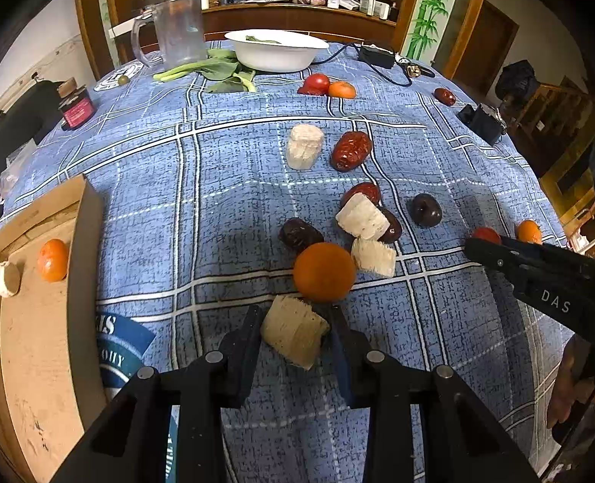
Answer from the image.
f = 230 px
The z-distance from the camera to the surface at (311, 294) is 4.5 inches.
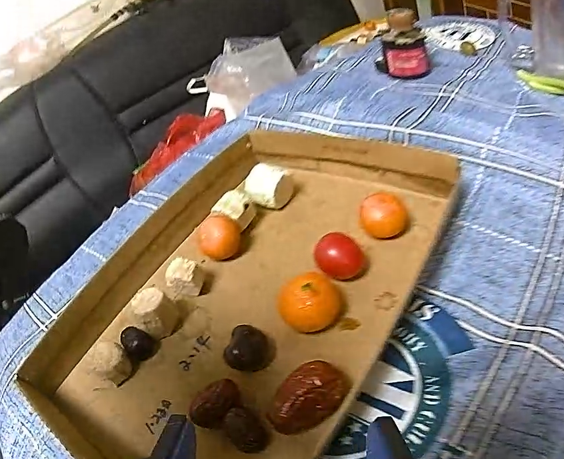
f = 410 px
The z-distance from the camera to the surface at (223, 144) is 17.7 inches.
